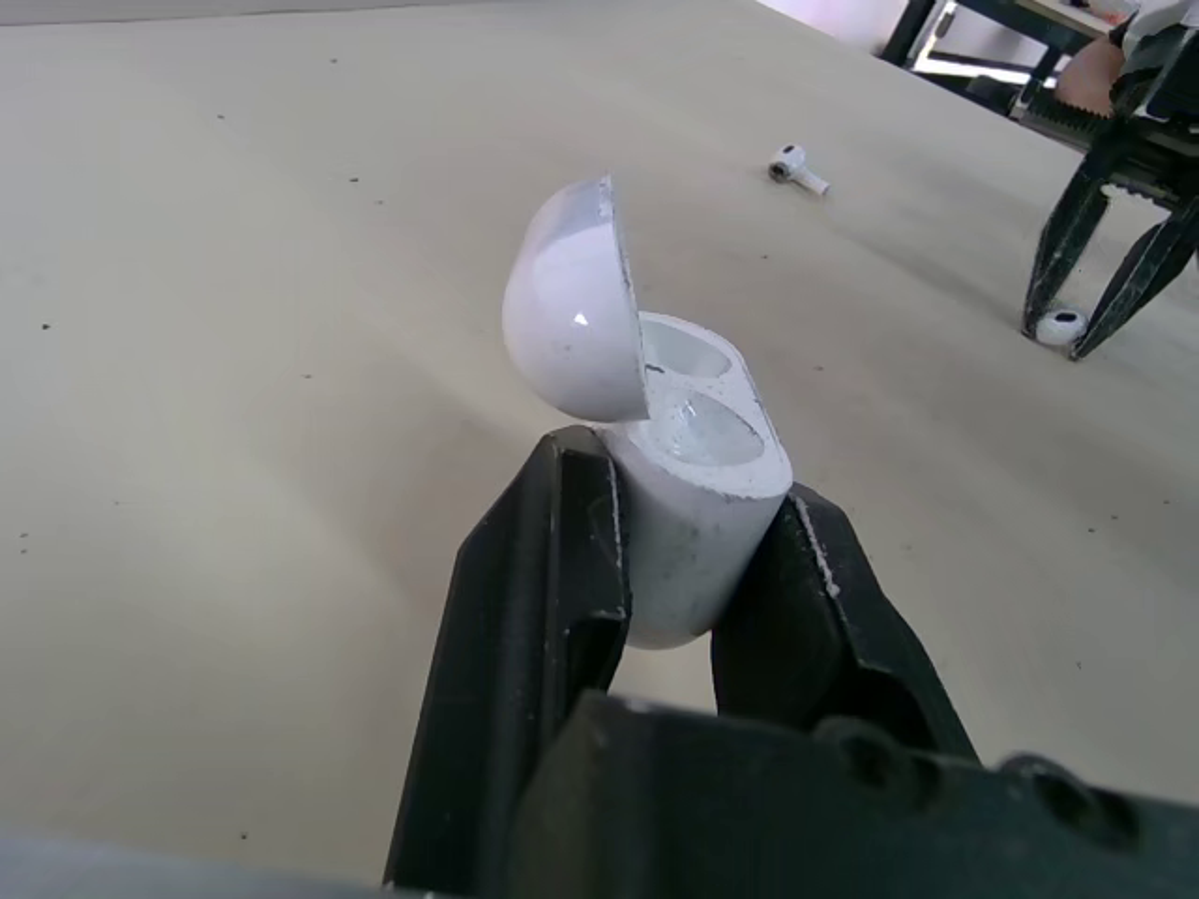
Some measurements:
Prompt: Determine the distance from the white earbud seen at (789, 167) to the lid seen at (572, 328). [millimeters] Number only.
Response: 265

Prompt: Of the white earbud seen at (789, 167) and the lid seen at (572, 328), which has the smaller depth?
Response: lid

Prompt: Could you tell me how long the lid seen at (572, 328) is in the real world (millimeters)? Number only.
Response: 24

